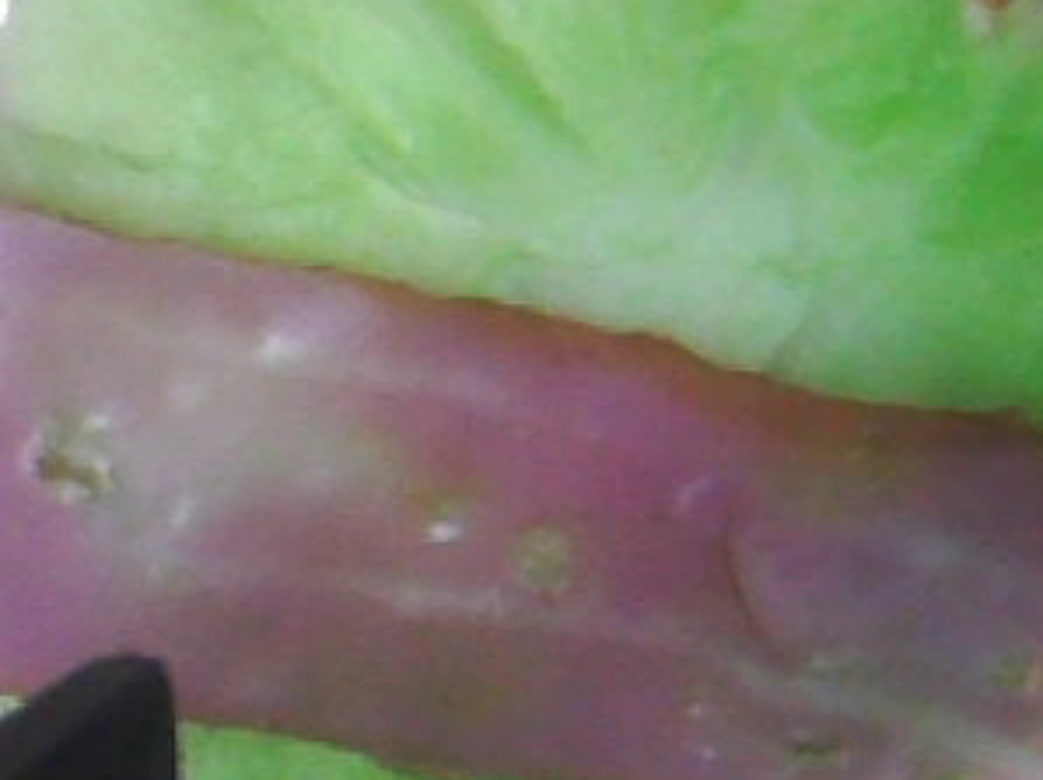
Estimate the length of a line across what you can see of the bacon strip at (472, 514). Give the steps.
Actual size ≈ 4.2 cm
Endpoints: (418, 768), (516, 313)
Apparent size = √((516 - 418)² + (768 - 313)²) = 465 px
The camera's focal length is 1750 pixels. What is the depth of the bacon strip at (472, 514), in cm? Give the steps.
Distance from the camera = focal length × actual size / apparent size = 1750 × 4.2 / 465 = 15.8 cm
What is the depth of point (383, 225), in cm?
15.6
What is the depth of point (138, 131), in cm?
15.3
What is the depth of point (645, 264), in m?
0.16
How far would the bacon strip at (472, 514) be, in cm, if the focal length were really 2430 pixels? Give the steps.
Distance from the camera = focal length × actual size / apparent size = 2430 × 4.2 / 465 = 21.9 cm
